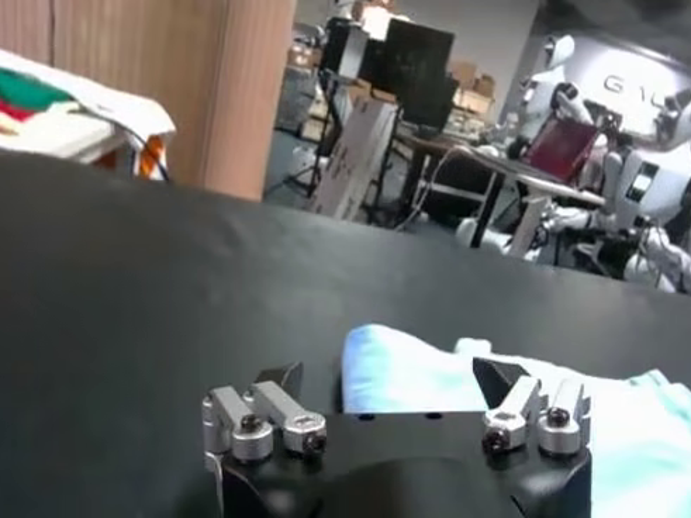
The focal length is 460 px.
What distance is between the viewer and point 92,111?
836 mm

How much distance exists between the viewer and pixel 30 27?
1.648 meters

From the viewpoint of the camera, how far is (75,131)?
721 mm

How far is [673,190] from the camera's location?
2088 millimetres

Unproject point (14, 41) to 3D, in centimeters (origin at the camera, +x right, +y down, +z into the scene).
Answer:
(-114.5, -75.4, 166.8)

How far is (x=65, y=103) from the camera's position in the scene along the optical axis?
795mm

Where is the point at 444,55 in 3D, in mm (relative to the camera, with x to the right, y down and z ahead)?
(528, -1082, 2430)

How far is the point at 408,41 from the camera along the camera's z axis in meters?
2.475

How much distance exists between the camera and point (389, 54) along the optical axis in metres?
2.527

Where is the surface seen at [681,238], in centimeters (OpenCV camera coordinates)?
(162.6, -9.8, 211.8)

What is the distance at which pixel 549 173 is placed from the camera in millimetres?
2117

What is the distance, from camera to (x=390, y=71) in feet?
8.345
